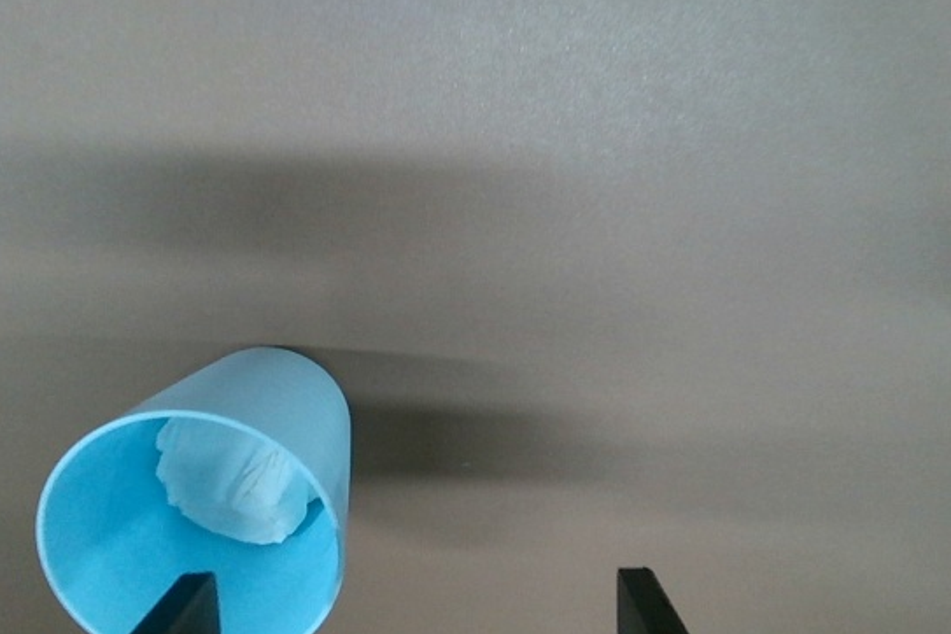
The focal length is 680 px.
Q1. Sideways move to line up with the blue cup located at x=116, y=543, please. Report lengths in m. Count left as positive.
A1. +0.093

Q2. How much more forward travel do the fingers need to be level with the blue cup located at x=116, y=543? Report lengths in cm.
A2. 3.8

